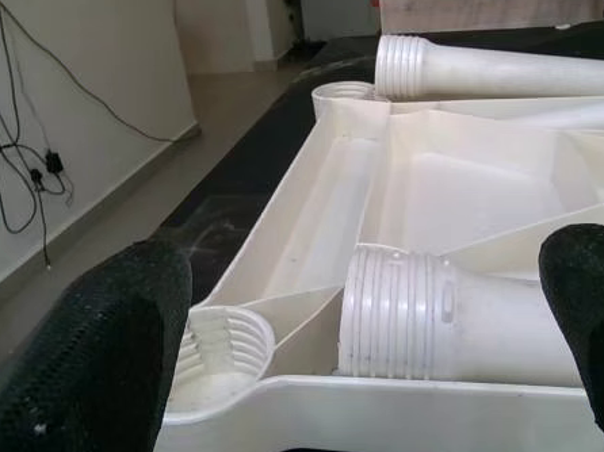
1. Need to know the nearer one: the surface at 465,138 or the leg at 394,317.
the leg at 394,317
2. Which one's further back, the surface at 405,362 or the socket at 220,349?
the socket at 220,349
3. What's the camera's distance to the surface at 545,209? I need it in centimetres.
30.2 cm
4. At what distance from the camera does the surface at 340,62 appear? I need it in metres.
0.657 m
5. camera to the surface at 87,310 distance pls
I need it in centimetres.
7.5 cm
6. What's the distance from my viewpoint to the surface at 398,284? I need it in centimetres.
16.7 cm
